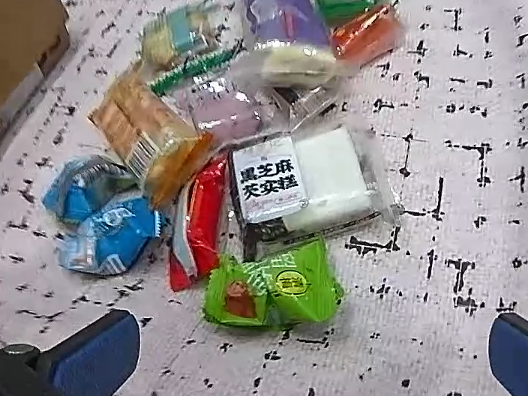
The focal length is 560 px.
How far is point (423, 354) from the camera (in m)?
0.228
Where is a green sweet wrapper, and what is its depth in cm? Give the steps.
Position in the image: (290, 287)
Opposite edges: (204, 301), (334, 277)
Size in pixels = sqrt((334 - 204)^2 + (301 - 277)^2) = 132 px
Actual size ≈ 5.8 cm
Distance = focal length * actual size / size in pixels = 560 * 5.8 / 132 = 24.6 cm
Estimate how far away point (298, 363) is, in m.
0.225
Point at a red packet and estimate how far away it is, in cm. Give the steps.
Position in the image: (199, 205)
Opposite edges: (191, 285), (203, 169)
Size in pixels = sqrt((203 - 191)^2 + (285 - 169)^2) = 117 px
Actual size ≈ 5.9 cm
Distance = focal length * actual size / size in pixels = 560 * 5.9 / 117 = 28.2 cm
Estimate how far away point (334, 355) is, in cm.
22.9
